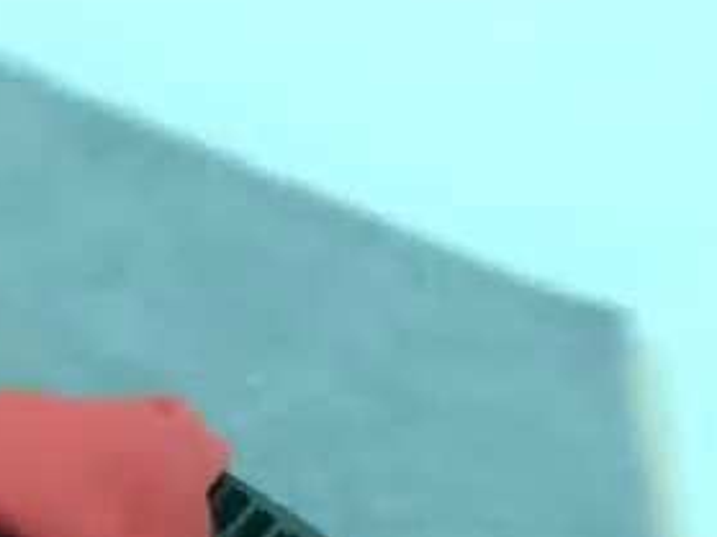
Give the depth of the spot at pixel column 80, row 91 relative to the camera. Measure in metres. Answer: around 0.564 m
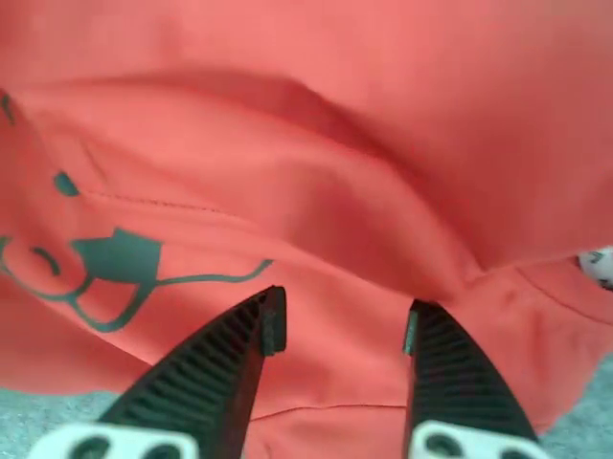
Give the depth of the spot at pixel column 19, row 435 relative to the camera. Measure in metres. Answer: around 0.205 m
